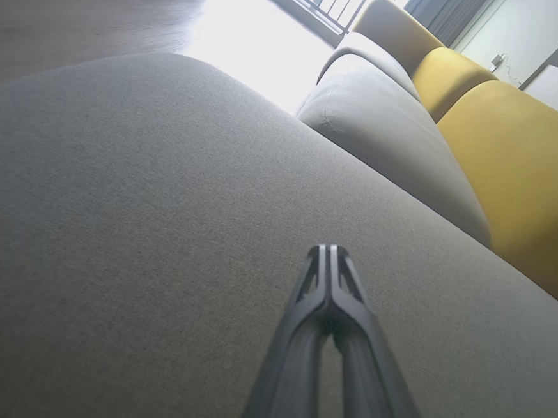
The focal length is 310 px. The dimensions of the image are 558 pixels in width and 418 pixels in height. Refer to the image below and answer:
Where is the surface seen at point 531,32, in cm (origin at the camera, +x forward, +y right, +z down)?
(164.3, 152.6, -108.3)

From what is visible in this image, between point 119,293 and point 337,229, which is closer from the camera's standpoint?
point 119,293

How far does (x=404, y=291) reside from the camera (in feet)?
0.950

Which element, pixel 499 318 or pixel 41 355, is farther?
pixel 499 318

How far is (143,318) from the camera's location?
0.611 feet

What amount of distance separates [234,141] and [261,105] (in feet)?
0.440

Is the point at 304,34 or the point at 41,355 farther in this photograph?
the point at 304,34

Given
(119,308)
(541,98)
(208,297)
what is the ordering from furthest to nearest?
(541,98) → (208,297) → (119,308)

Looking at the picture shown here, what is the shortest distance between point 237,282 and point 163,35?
141.7 cm

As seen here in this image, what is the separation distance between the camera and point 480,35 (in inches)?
90.14

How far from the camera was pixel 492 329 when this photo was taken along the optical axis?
315 millimetres

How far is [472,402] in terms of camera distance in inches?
9.44

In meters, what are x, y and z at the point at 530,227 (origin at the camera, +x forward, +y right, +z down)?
(0.681, 0.613, 0.047)

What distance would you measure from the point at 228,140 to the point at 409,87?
1.521m

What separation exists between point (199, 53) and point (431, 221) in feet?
4.232

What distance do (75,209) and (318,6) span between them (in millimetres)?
3589

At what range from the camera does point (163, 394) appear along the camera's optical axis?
0.170m

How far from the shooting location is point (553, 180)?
27.06 inches

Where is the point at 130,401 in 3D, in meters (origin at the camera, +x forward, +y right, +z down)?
(0.163, -0.073, 0.095)

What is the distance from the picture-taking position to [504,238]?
0.731 metres

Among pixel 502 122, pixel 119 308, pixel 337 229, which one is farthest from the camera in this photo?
pixel 502 122

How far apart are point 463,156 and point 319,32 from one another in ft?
7.904

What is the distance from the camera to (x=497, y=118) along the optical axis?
40.84 inches
